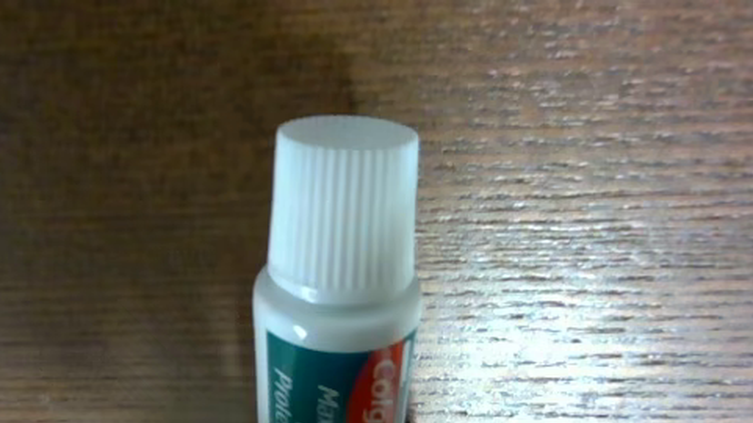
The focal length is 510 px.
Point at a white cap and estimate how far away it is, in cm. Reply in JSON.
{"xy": [346, 155], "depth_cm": 5.6}
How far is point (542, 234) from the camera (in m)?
0.076
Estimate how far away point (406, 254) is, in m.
0.064
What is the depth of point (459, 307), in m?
0.082
